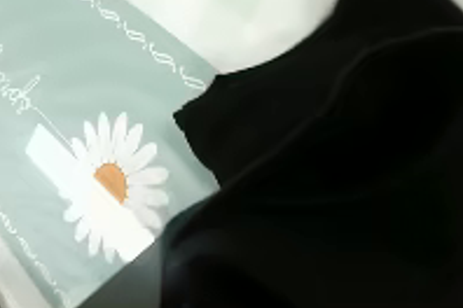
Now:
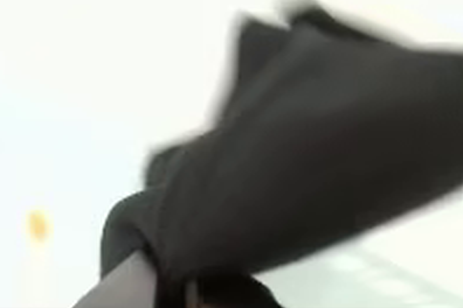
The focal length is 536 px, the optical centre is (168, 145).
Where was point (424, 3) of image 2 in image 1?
out of view
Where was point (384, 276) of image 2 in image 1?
out of view
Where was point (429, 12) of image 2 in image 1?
out of view
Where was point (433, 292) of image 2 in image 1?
out of view
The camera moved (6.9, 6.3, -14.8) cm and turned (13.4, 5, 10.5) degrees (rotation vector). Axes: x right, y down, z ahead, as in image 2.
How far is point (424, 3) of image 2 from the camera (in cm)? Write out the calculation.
Match in image 1: out of view, so can't triangulate
Depth ≈ 37.0 cm
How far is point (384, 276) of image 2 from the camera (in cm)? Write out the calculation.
Match in image 1: out of view, so can't triangulate
Depth ≈ 38.3 cm
